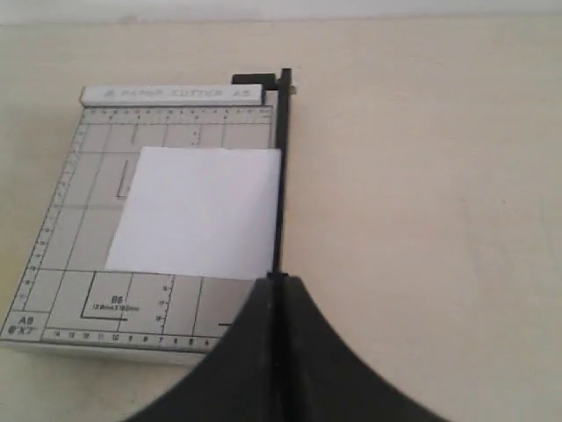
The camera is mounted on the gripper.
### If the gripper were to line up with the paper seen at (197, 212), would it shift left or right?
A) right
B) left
B)

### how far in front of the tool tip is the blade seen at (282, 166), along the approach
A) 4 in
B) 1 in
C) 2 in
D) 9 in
D)

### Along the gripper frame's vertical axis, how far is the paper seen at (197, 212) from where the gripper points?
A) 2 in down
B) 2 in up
A)

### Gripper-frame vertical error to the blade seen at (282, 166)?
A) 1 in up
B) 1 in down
B)

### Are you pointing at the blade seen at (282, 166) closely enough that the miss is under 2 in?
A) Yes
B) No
A)

